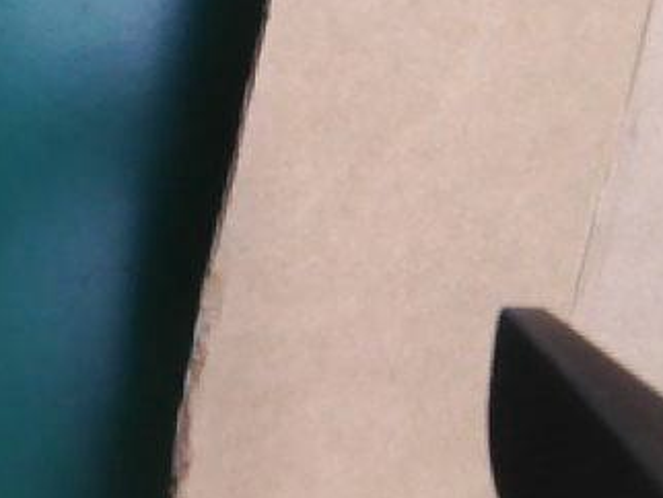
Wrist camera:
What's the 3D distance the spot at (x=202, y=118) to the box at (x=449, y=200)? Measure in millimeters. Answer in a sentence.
The spot at (x=202, y=118) and the box at (x=449, y=200) are 54 mm apart.
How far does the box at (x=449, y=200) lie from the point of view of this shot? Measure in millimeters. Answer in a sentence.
In camera coordinates, the box at (x=449, y=200) has a depth of 213 mm.
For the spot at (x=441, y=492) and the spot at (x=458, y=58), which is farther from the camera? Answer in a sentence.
Depth comparison of the spot at (x=441, y=492) and the spot at (x=458, y=58): the farther is the spot at (x=441, y=492).
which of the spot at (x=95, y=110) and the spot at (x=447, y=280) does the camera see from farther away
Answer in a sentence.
Of the spot at (x=95, y=110) and the spot at (x=447, y=280), the camera is farther from the spot at (x=447, y=280).
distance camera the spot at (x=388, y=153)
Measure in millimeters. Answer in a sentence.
From the lens, the spot at (x=388, y=153) is about 200 mm away.
